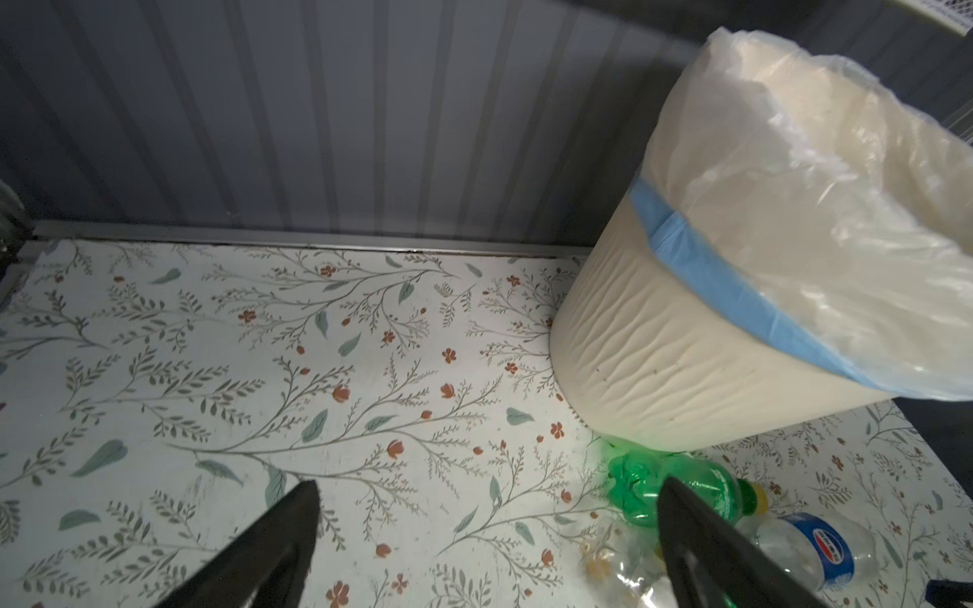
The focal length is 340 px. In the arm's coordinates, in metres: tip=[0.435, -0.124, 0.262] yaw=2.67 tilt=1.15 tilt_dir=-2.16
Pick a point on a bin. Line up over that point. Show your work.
Bin: pixel (684, 369)
Going straight down, the gripper lands at: (413, 564)
Offset right in the picture ≈ 0.175 m
Offset up in the picture ≈ 0.103 m
Picture right, in the arm's axes = (cos(yaw), sin(yaw)) = (cos(2.67), sin(2.67)) = (-0.891, 0.454)
Picture up, in the arm's axes = (-sin(yaw), cos(yaw)) = (-0.454, -0.891)
Move = offset right · picture right + offset up · picture up = 0.175 · (-0.891, 0.454) + 0.103 · (-0.454, -0.891) = (-0.203, -0.012) m
Target = tip + move = (0.435, -0.124) + (-0.203, -0.012) = (0.232, -0.136) m
Distance to move = √((-0.203)² + (-0.012)²) = 0.203 m
Already lined up (within 0.02 m)? 0.203 ≥ 0.02, so no
